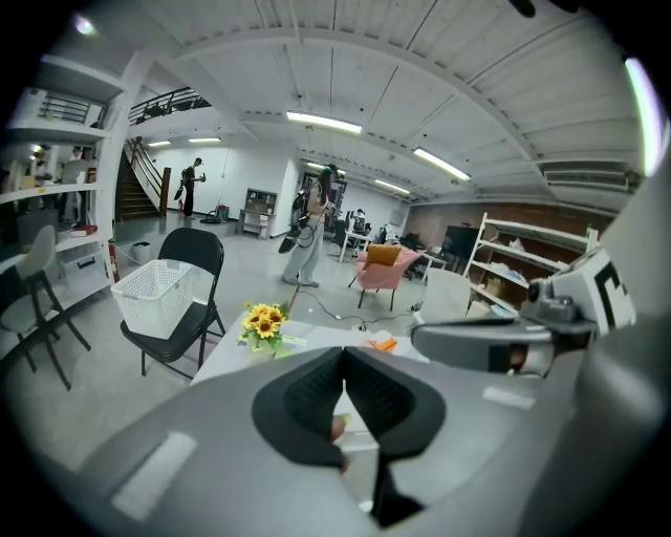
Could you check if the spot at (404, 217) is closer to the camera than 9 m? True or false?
True
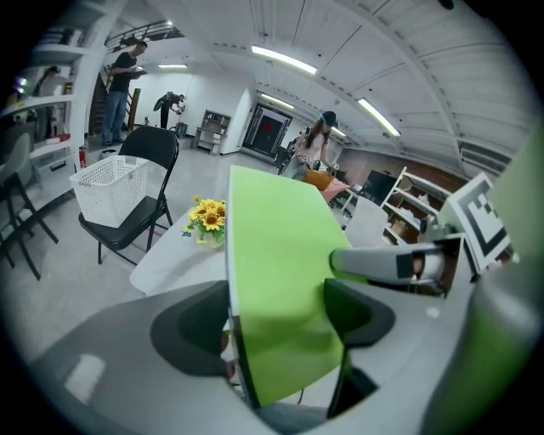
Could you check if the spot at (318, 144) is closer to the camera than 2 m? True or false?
True
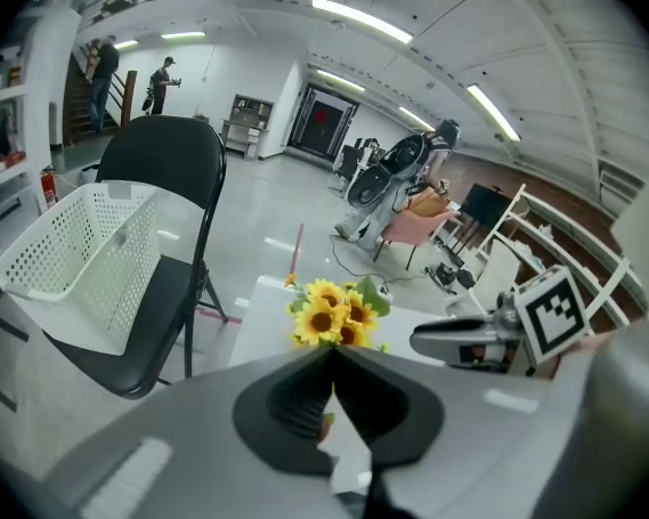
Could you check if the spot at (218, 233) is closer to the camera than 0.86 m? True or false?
False
